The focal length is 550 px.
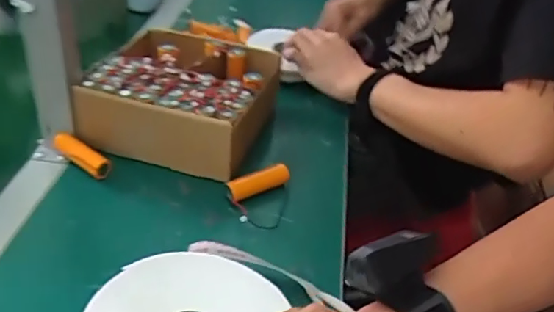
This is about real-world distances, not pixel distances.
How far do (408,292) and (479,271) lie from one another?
6.0 cm

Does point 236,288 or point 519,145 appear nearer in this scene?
point 236,288

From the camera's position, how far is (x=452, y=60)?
69.8cm

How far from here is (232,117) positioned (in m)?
0.561

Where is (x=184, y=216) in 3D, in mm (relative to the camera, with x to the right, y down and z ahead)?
(-90, 59, 532)

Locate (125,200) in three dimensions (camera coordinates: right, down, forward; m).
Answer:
(-0.151, 0.044, 0.541)

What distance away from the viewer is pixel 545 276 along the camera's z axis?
41.3 cm

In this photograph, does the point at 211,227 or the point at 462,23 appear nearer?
the point at 211,227

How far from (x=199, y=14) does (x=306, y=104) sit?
1.638ft

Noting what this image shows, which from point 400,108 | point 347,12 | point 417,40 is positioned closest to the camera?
point 400,108

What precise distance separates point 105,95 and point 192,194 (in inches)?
5.37

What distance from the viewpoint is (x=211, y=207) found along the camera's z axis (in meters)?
0.539

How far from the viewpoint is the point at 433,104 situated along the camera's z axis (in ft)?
1.998

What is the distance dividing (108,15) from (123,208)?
718 mm

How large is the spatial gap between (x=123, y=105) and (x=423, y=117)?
1.043 feet

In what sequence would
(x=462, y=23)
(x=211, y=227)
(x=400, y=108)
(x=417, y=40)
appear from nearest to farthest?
1. (x=211, y=227)
2. (x=400, y=108)
3. (x=462, y=23)
4. (x=417, y=40)

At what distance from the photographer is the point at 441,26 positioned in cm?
74.2

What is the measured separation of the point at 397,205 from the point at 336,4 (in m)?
0.324

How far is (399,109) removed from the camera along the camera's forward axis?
2.064 ft

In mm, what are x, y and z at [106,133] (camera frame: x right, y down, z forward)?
(-186, -24, 593)

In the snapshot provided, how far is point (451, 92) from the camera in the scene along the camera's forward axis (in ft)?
2.005

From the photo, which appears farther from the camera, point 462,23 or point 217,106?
point 462,23

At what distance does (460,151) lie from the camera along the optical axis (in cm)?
59.1
